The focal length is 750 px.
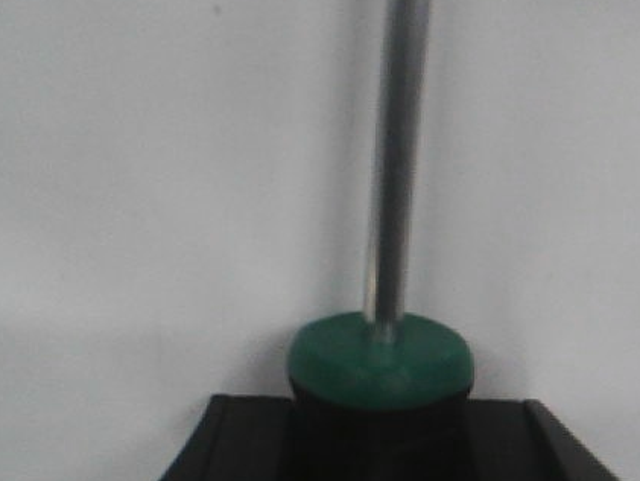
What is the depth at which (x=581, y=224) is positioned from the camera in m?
0.113

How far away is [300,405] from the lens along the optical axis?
101 millimetres

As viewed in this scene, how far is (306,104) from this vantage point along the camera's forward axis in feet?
0.358

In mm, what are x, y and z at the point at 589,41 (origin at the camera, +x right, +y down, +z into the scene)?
(39, -29, 106)

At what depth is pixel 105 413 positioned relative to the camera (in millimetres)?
122

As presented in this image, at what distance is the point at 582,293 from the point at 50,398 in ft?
0.279

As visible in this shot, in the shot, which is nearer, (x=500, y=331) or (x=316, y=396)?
(x=316, y=396)

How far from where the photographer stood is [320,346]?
10.3cm

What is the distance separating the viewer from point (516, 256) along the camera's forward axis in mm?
115

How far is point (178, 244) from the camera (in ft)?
0.376

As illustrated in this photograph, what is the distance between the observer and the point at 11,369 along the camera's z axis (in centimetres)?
12.0

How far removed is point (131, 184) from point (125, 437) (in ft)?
0.135

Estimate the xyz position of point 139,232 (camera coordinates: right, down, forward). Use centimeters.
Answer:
(-2.7, -0.1, 11.4)

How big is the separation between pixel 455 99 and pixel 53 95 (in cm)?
5.6

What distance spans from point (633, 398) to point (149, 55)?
92mm

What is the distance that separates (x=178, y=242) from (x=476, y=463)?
0.176ft

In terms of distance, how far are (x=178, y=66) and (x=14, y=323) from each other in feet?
0.152

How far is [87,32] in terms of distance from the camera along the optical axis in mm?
107

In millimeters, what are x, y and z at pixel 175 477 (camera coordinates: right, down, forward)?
(-17, 28, 90)
